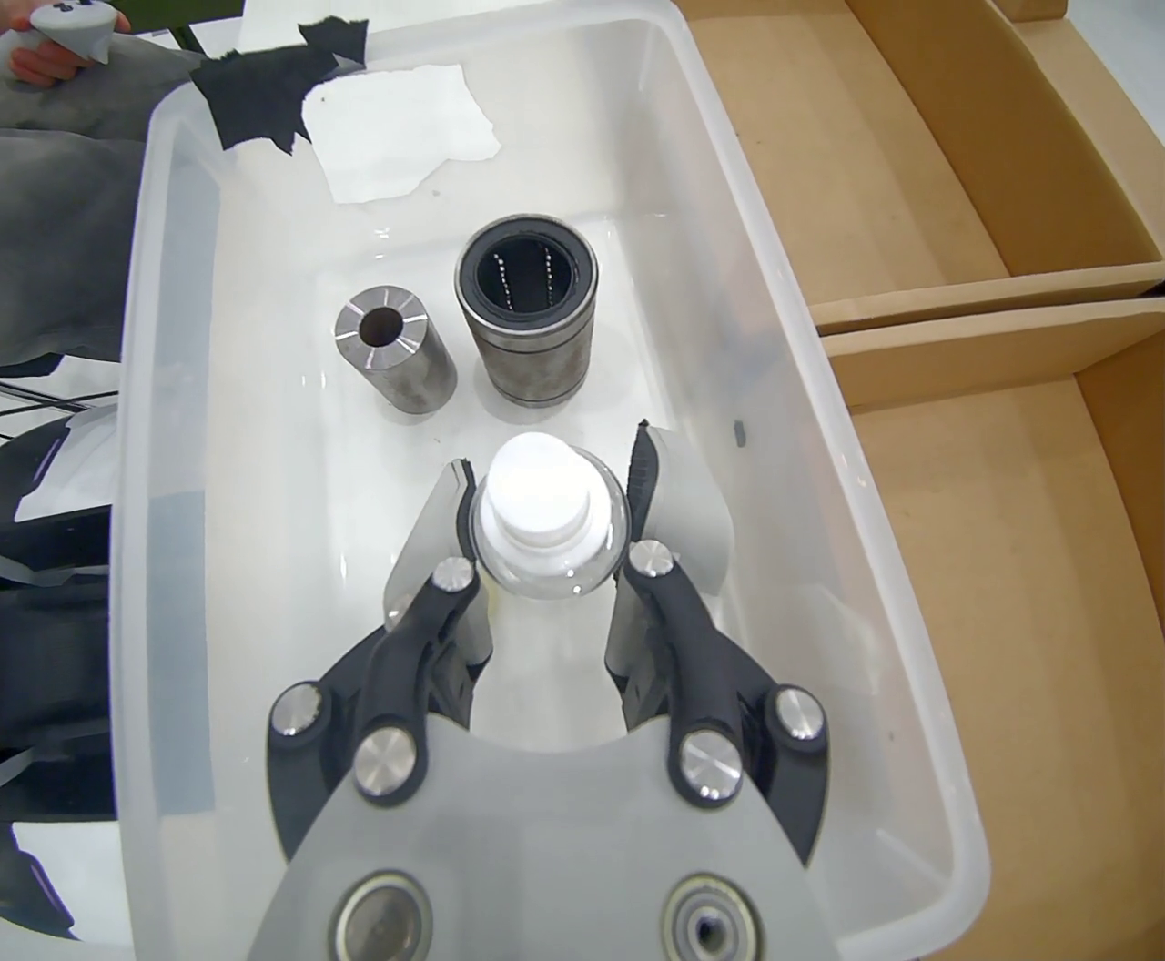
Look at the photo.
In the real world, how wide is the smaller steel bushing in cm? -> 3.5
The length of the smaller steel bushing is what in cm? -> 5.9
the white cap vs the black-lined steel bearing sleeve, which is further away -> black-lined steel bearing sleeve
